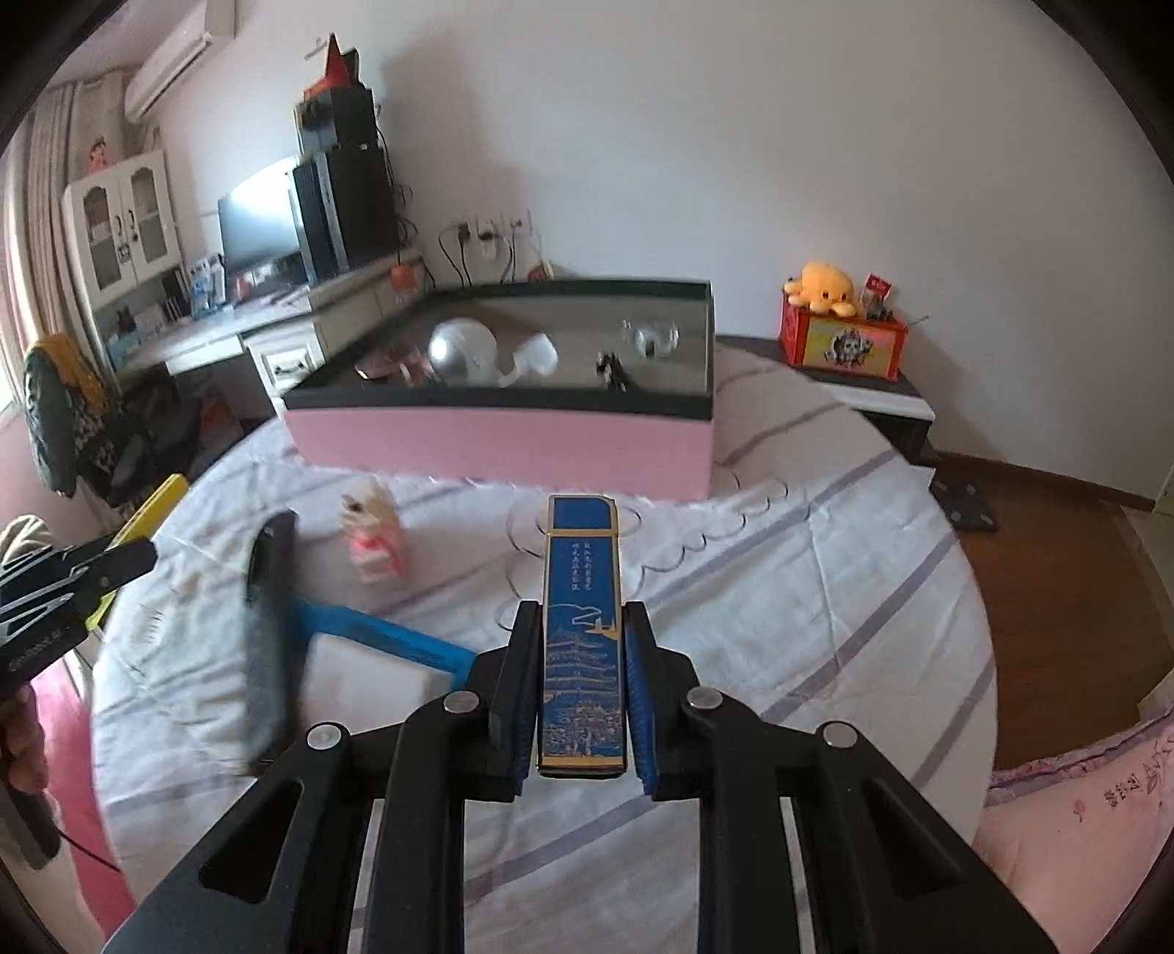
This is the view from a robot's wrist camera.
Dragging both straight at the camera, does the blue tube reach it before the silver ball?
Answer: yes
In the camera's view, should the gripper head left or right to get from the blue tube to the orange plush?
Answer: right
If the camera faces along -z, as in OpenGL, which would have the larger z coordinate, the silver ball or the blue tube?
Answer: the blue tube
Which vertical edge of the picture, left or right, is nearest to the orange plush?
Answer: right
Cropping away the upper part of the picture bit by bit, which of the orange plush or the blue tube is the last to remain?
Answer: the blue tube
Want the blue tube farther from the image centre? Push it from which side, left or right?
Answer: right
